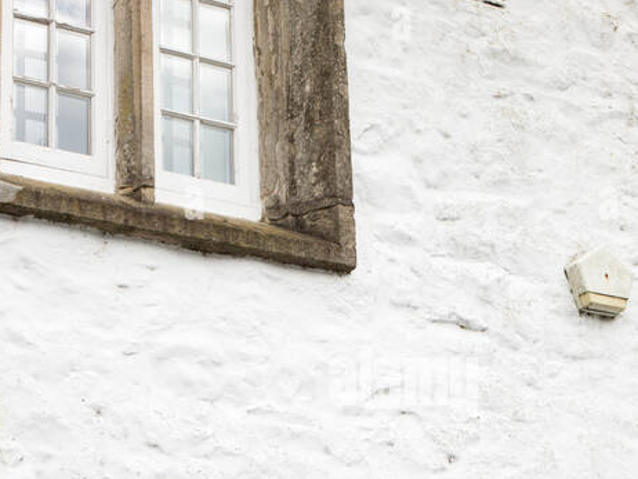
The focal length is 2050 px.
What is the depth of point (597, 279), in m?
7.809
